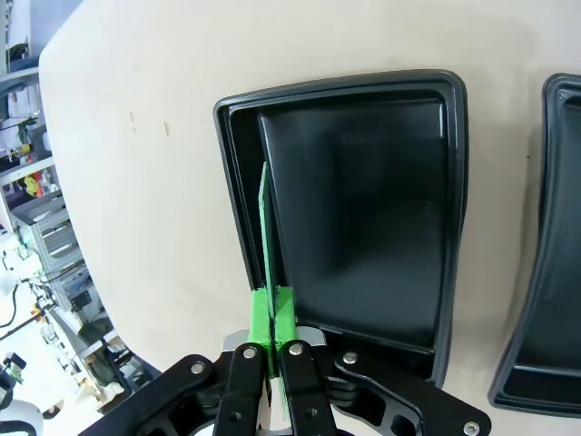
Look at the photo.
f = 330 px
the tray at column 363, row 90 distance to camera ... 14.0 centimeters.
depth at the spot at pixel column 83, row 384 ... 172.4 centimeters.
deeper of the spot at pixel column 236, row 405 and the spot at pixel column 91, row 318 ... The spot at pixel column 91, row 318.
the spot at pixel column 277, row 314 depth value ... 12.7 centimeters.
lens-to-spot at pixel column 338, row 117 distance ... 17.9 centimeters.
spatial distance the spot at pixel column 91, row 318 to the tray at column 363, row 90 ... 269.5 centimeters.
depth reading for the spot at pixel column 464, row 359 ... 19.3 centimeters.
